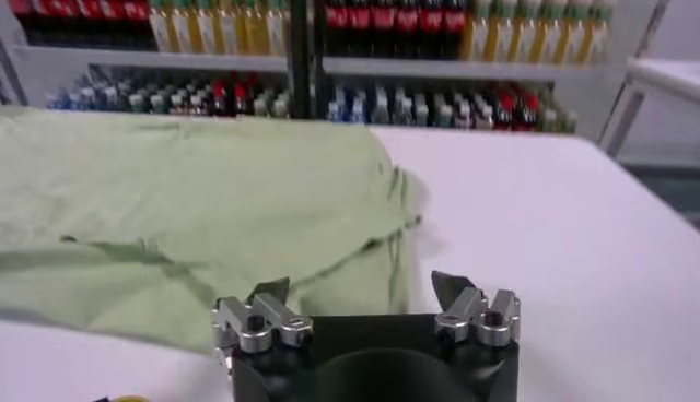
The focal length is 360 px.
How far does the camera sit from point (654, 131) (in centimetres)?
188.1

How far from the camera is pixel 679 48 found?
5.377 ft

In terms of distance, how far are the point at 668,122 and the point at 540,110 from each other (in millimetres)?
1213

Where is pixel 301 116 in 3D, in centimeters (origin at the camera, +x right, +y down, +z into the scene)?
(-16.5, -27.8, 113.1)

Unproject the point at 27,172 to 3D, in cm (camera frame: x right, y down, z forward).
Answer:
(-33.4, -3.4, 36.8)

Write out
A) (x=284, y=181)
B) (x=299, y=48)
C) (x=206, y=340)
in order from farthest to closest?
1. (x=299, y=48)
2. (x=284, y=181)
3. (x=206, y=340)

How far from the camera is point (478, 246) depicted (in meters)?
0.295

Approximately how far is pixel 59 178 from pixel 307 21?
821mm

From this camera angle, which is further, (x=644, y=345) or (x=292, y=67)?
(x=292, y=67)

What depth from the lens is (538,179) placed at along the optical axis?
38.8 centimetres

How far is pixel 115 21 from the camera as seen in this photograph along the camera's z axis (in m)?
1.113

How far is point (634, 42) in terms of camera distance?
100.2cm

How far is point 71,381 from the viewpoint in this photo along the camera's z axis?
0.631 ft

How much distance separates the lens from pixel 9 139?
42.6cm

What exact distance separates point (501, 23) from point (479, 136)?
2.586 ft

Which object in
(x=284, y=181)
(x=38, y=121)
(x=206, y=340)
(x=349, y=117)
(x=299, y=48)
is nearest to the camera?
(x=206, y=340)

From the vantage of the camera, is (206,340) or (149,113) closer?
(206,340)

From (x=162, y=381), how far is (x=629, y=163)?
2435mm

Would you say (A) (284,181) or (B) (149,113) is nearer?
(A) (284,181)

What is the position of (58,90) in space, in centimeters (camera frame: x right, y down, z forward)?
(-105.4, -41.2, 128.2)

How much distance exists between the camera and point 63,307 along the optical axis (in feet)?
0.753

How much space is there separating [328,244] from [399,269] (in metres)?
0.060

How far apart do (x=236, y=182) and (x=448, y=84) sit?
1186 millimetres
